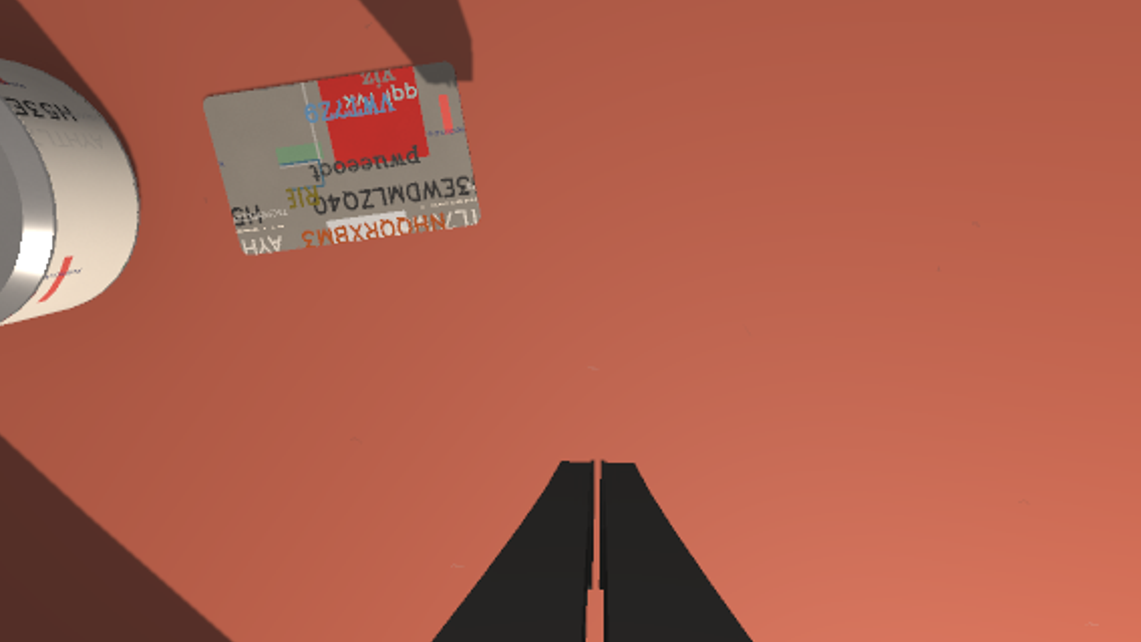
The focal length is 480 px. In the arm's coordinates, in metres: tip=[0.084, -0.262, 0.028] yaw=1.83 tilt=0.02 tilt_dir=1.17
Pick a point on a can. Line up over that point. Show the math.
Can: pixel (27, 196)
Going straight down, the gripper lands at: (596, 338)
Error right in the picture: about -0.159 m
Error up in the picture: about 0.051 m
Picture right, in the arm's axes = (cos(yaw), sin(yaw)) = (cos(1.83), sin(1.83)) = (-0.256, 0.967)
Picture up, in the arm's axes = (-sin(yaw), cos(yaw)) = (-0.967, -0.256)
Move = error right * picture right + error up * picture up = -0.159 * (-0.256, 0.967) + 0.051 * (-0.967, -0.256) = (-0.009, -0.167) m
Goal = tip + move = (0.084, -0.262) + (-0.009, -0.167) = (0.075, -0.429) m
Distance to move = sqrt((-0.009)^2 + (-0.167)^2) = 0.167 m
Lined up to begin with (within 0.02 m)? 0.167 >= 0.02, so no
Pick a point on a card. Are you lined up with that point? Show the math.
Card: pixel (345, 157)
Going straight down, the gripper lands at: (596, 338)
Error right in the picture: about -0.087 m
Error up in the picture: about 0.063 m
Picture right, in the arm's axes = (cos(yaw), sin(yaw)) = (cos(1.83), sin(1.83)) = (-0.256, 0.967)
Picture up, in the arm's axes = (-sin(yaw), cos(yaw)) = (-0.967, -0.256)
Move = error right * picture right + error up * picture up = -0.087 * (-0.256, 0.967) + 0.063 * (-0.967, -0.256) = (-0.039, -0.100) m
Goal = tip + move = (0.084, -0.262) + (-0.039, -0.100) = (0.045, -0.362) m
Distance to move = sqrt((-0.039)^2 + (-0.100)^2) = 0.107 m
Lined up (within 0.02 m)? 0.107 >= 0.02, so no
